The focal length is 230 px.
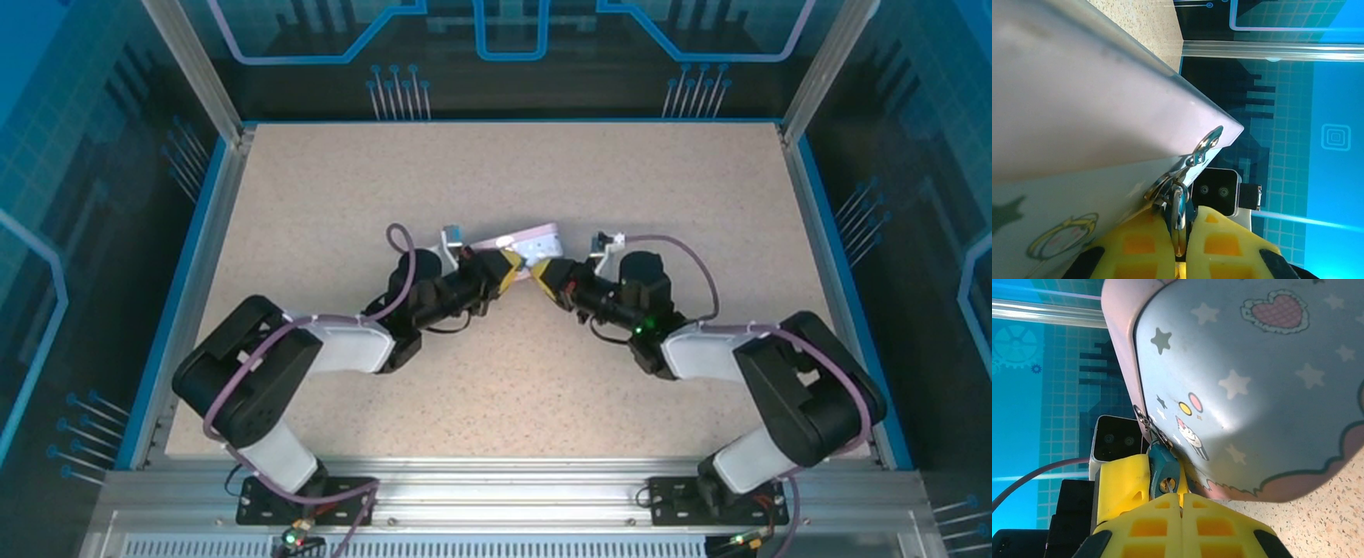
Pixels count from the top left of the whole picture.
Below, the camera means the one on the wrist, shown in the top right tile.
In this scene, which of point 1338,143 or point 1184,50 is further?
point 1184,50

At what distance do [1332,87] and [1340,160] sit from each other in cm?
21.7

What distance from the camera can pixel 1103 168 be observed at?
0.184 ft

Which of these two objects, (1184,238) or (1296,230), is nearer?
(1184,238)

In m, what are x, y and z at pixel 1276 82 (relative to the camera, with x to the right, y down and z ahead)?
(0.309, -0.177, 0.706)

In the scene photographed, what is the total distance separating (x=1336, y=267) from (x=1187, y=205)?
2.385ft

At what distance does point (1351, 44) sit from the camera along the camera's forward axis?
0.649 m

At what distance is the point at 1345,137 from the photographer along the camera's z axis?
2.101ft

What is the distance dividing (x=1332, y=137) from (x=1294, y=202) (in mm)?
219

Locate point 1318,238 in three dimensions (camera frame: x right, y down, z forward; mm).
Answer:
(384, 271, 609)

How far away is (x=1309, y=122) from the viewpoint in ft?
2.187

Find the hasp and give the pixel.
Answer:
[1206, 144]

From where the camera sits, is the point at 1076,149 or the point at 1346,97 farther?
the point at 1346,97

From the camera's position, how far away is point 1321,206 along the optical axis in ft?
2.039

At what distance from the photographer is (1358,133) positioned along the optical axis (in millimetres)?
635

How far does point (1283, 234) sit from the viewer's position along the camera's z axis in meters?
0.629

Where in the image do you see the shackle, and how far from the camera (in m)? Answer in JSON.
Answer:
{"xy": [1178, 206], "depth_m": 0.077}

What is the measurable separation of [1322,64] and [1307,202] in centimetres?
41.5

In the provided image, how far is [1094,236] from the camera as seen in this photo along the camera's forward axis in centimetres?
6.6
